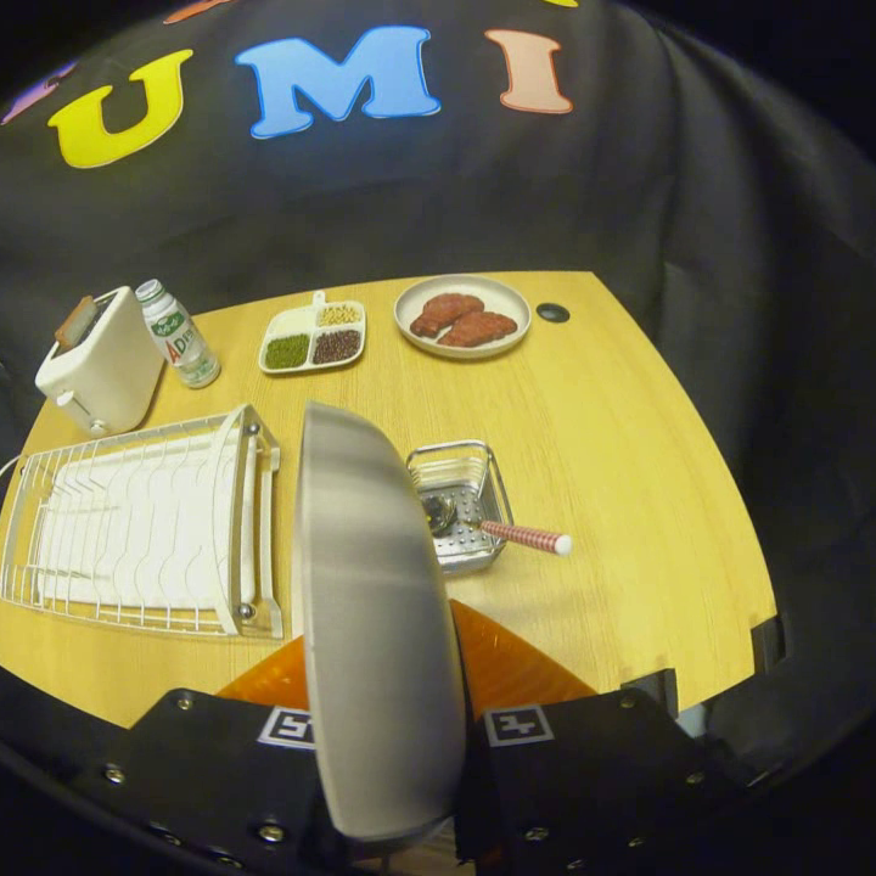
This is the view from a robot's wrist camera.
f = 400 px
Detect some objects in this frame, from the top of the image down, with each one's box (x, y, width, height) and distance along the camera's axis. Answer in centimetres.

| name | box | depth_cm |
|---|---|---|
| white divided plate | [394, 275, 138, 85] | 57.1 |
| white green bottle | [135, 279, 85, 109] | 42.5 |
| white toaster | [35, 286, 129, 151] | 40.5 |
| white divided plate | [258, 291, 108, 84] | 57.3 |
| brown meat piece | [410, 293, 74, 45] | 55.4 |
| brown meat piece | [438, 311, 80, 37] | 52.6 |
| metal wire basket | [405, 440, 110, 134] | 36.6 |

